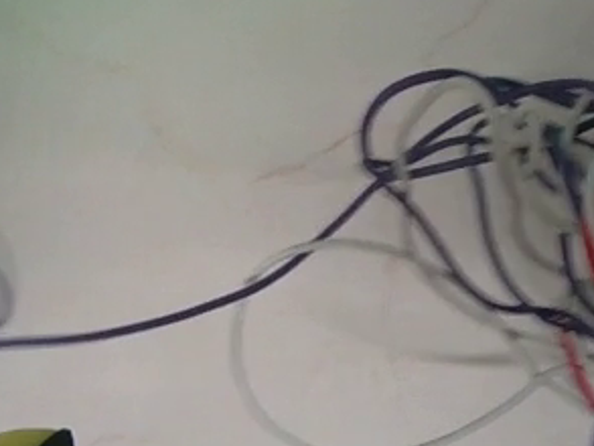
distance camera point (71, 27)
No need to be exact.
Roughly 10 inches
i need the depth for point (572, 191)
No need to be exact.
Roughly 7 inches
Can you tell how far point (493, 268) is from the camera? No need to be exact.
Roughly 7 inches
Identify the one closer to the camera: point (110, 138) or point (550, 372).
Point (550, 372)
At what distance from the camera does point (96, 376) appear? No need to be exact.
Roughly 9 inches
dist point (572, 191) to point (493, 268)? No need to be exact.
Roughly 1 inch
